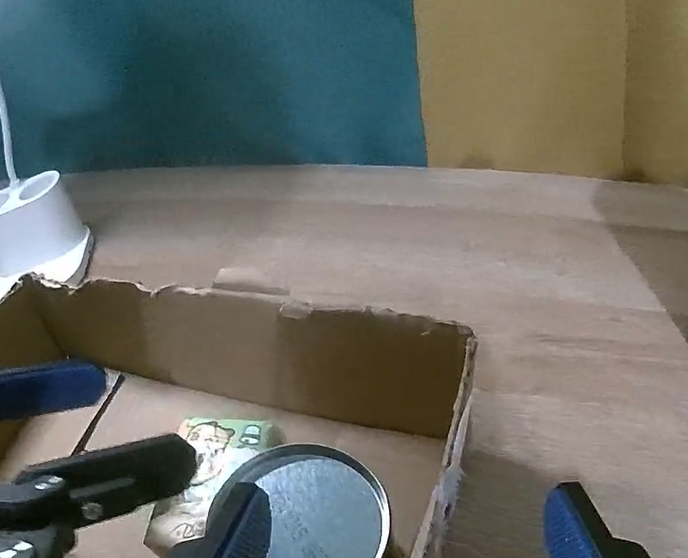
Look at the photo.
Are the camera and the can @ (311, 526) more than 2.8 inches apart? yes
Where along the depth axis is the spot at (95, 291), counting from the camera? 9.9 inches
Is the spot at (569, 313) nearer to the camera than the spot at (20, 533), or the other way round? the spot at (20, 533)
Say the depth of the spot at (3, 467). 9.7 inches
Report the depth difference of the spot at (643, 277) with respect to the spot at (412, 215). -3.8 inches
